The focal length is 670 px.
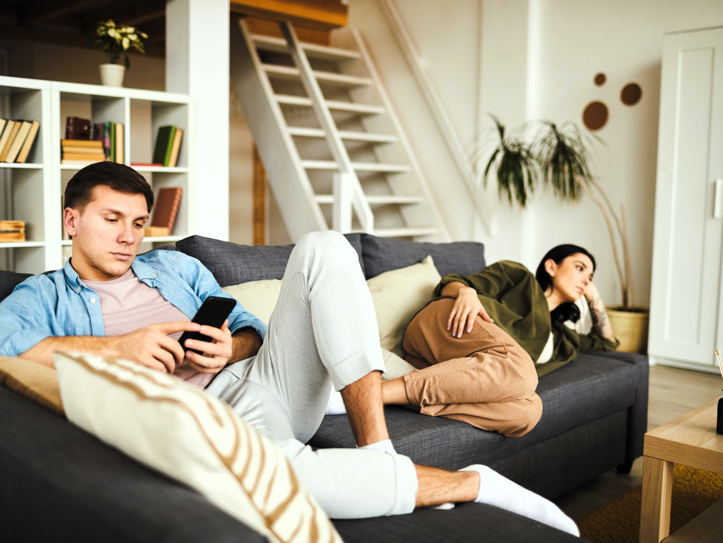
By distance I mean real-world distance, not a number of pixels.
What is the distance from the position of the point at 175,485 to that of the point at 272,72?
477 cm

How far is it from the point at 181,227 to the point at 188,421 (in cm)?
315

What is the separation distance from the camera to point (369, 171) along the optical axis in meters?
5.74

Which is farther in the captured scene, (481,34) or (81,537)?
(481,34)

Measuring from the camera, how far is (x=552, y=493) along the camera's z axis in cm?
202

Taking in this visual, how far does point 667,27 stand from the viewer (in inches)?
163

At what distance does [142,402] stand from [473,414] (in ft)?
3.83

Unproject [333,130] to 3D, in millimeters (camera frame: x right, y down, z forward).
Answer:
(-200, -998, 4742)

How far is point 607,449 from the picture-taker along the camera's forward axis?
2239 millimetres

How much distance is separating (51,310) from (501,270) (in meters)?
1.50

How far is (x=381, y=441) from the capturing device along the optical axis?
126 cm

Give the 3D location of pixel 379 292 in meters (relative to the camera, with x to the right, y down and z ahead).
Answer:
(0.06, 0.07, 2.25)

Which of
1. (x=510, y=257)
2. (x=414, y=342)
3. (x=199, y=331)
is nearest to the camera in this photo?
(x=199, y=331)

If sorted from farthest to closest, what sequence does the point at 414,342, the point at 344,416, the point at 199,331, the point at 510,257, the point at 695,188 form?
1. the point at 510,257
2. the point at 695,188
3. the point at 414,342
4. the point at 344,416
5. the point at 199,331

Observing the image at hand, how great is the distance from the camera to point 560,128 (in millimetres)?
4625

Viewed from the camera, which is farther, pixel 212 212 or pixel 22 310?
pixel 212 212

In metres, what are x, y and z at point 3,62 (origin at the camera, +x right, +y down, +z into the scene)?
(-3.05, -1.77, 5.67)

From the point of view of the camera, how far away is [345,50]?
5.67 m

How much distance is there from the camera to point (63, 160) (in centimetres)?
335

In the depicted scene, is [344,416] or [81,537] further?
[344,416]

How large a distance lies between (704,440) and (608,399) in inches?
27.2

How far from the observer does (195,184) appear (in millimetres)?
3769

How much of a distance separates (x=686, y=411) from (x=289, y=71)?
3681 mm
